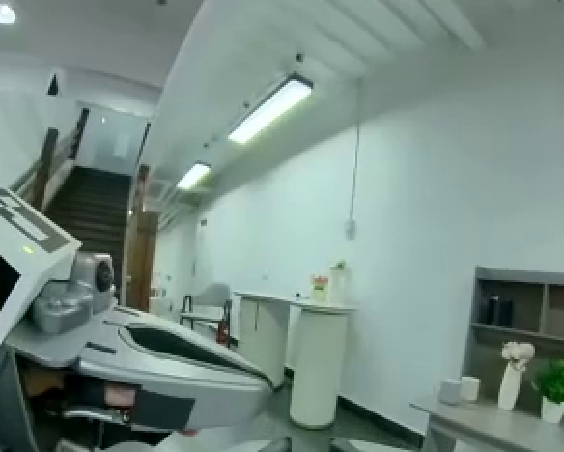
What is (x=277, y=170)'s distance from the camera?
337.4 cm

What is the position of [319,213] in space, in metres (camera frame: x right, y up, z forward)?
(0.321, 0.113, 2.528)

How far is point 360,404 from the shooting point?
162.6 centimetres

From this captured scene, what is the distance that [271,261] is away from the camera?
2993 mm

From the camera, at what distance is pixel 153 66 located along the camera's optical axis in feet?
11.327

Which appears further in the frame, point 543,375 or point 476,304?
point 476,304

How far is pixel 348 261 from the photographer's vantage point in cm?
208.9

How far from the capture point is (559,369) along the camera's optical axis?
2.257 ft

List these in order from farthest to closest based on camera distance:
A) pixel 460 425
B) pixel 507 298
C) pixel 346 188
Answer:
pixel 346 188 → pixel 507 298 → pixel 460 425

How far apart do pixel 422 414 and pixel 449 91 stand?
197.8cm

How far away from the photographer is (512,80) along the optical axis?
1.327m

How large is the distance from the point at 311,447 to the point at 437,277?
3.798ft

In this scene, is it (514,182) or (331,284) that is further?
(331,284)

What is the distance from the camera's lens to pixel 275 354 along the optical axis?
2.042 meters

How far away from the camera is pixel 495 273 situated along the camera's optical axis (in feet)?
3.649

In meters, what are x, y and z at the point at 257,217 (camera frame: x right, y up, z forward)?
(-0.286, 0.107, 3.517)

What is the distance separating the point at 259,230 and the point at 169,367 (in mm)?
3267

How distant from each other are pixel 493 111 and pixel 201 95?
2.652 metres

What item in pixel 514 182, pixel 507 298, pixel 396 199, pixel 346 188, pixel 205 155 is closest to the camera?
pixel 507 298

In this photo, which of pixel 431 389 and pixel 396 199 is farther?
pixel 396 199

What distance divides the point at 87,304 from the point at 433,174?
6.095 ft

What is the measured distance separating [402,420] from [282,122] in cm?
320.3

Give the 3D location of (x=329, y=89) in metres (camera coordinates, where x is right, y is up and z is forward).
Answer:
(0.423, 1.300, 2.742)
